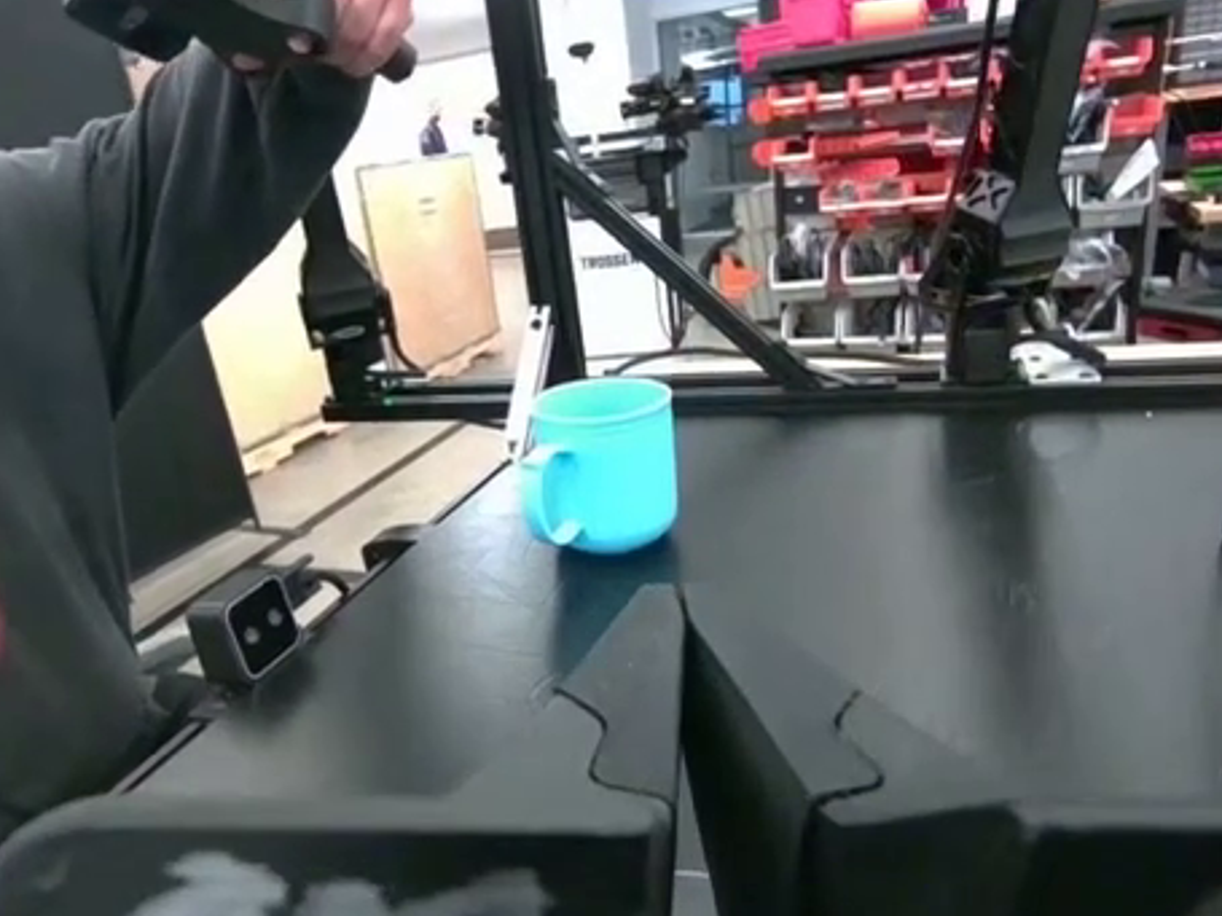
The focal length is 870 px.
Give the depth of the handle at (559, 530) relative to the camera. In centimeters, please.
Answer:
approx. 51.7 centimeters
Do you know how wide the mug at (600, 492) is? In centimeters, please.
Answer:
approx. 9.5 centimeters
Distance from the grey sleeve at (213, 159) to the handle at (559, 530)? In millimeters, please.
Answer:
approx. 287 millimeters
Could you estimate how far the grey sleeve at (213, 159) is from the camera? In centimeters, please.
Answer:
approx. 48.3 centimeters
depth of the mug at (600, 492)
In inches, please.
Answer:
approx. 20.1 inches
